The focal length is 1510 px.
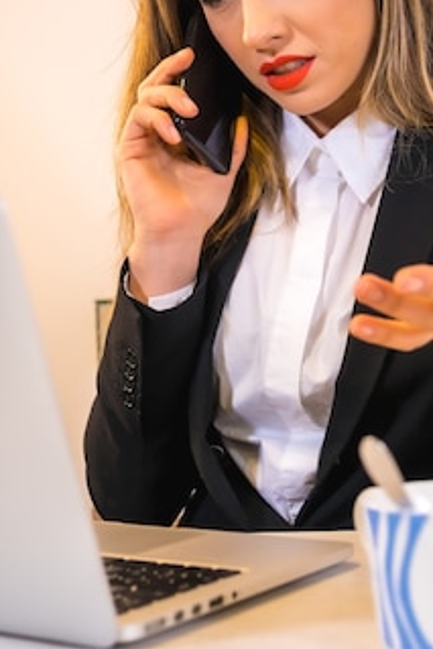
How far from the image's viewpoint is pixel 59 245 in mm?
3299

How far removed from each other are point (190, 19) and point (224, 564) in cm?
94

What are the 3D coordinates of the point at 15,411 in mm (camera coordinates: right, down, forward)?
(-100, 43, 761)

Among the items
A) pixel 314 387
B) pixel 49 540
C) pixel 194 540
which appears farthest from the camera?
pixel 314 387

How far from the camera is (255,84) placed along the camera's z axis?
5.46 feet

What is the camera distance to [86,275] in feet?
10.8

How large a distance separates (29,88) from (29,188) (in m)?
0.22

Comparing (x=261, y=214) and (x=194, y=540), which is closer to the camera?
(x=194, y=540)

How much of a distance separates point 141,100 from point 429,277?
818mm

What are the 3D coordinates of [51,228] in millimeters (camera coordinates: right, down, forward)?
(-360, -209, 3301)

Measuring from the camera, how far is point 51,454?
758 millimetres

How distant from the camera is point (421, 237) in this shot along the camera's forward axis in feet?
4.85

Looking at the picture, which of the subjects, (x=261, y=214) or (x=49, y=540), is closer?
(x=49, y=540)

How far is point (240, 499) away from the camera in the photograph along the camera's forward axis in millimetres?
1575

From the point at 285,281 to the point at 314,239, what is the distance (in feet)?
0.18

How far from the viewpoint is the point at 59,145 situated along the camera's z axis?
3281 millimetres

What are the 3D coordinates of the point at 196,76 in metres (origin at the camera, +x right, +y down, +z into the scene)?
(-0.02, -0.27, 1.66)

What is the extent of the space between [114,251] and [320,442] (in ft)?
5.78

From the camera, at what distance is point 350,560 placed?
1041mm

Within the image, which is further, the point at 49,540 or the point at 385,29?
the point at 385,29

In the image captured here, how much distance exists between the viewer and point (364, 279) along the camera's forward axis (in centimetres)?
87

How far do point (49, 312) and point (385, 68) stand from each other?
182 centimetres

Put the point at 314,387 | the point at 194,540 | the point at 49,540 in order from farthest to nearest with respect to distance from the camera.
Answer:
the point at 314,387, the point at 194,540, the point at 49,540
